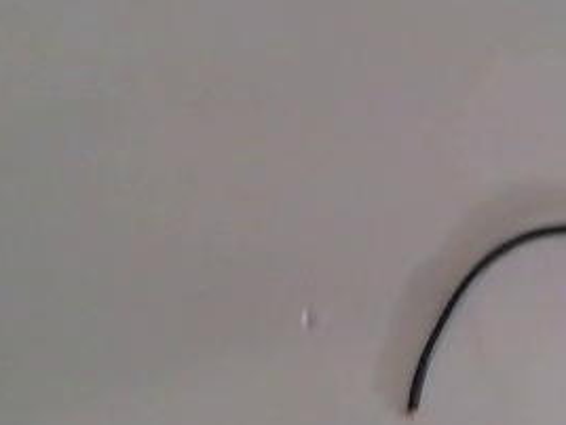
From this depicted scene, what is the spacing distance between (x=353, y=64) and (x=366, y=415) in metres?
0.104

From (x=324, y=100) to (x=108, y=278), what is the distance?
8.3cm

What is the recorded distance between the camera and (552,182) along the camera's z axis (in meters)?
0.239

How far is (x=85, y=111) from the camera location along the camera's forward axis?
263 millimetres

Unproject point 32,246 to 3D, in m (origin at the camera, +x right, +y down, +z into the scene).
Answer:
(-0.073, 0.010, 0.260)

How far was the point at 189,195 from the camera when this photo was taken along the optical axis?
25.5 centimetres

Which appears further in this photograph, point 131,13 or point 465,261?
point 131,13

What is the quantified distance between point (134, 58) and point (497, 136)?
0.113 metres

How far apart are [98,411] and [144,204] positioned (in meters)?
0.062

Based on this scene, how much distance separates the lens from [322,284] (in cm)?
24.5

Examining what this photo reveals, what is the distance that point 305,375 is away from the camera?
0.797 feet

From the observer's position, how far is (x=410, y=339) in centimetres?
23.9

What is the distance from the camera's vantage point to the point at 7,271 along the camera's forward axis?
26.0 cm

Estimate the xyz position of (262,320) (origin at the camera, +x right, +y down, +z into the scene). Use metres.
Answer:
(-0.005, 0.032, 0.247)

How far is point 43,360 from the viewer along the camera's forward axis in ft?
0.835

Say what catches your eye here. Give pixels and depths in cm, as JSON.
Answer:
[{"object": "table", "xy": [45, 45], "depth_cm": 26.7}]
